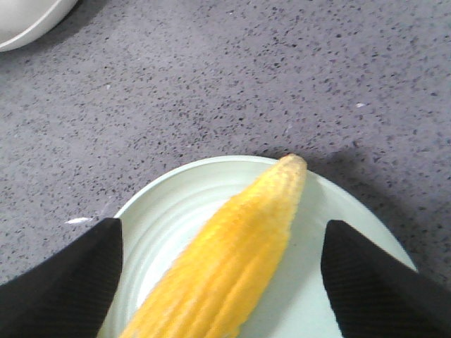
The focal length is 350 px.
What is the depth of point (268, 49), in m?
0.223
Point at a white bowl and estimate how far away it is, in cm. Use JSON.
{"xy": [25, 19], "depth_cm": 30.7}
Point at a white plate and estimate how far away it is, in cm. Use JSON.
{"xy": [163, 216], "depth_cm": 20.2}
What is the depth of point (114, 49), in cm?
27.2
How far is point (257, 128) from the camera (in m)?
0.212
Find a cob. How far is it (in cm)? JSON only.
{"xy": [207, 295], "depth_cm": 15.4}
